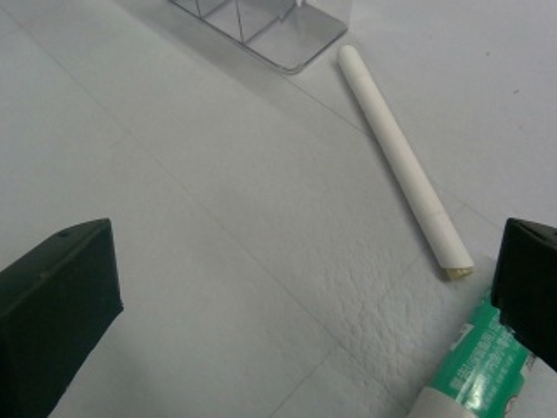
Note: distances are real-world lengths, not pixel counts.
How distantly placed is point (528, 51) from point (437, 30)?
2.14 inches

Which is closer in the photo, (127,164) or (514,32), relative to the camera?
(127,164)

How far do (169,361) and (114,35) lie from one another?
0.219 meters

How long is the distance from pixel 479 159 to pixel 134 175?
18.3 centimetres

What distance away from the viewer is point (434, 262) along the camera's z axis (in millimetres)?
174

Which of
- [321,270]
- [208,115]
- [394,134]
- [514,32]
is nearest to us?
[321,270]

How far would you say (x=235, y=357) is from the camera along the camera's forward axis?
0.523 ft

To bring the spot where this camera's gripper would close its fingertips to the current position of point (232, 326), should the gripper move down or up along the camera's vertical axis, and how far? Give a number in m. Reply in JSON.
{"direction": "down", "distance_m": 0.045}

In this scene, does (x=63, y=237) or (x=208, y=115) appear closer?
(x=63, y=237)

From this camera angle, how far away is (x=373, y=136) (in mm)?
208

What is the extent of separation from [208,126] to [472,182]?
14.4 cm

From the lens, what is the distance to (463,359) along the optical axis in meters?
0.135

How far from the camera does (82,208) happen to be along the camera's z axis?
0.645 feet

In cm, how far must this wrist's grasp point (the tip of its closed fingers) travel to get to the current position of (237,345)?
7.6

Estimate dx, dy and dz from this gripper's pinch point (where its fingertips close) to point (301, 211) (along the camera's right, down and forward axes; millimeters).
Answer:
(6, -5, 77)

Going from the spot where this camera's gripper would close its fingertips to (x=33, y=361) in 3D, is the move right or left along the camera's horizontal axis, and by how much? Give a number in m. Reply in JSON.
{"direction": "left", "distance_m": 0.044}

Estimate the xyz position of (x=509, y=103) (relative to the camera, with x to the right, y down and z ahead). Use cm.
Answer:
(12.9, -5.9, 21.4)

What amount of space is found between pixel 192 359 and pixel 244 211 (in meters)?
0.073

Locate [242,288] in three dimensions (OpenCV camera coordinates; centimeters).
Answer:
(-1.6, 3.6, 17.3)

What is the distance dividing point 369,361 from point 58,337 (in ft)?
0.415

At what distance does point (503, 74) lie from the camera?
0.225m

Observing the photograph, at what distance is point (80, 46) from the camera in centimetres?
25.4

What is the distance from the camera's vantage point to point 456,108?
0.214m

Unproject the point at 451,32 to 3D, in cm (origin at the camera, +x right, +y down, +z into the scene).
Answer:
(11.0, -11.3, 24.2)

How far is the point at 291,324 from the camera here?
165mm

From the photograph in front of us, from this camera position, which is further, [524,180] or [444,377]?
[524,180]

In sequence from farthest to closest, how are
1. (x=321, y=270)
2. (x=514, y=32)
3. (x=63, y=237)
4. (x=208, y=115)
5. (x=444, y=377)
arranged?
(x=514, y=32) → (x=208, y=115) → (x=321, y=270) → (x=444, y=377) → (x=63, y=237)
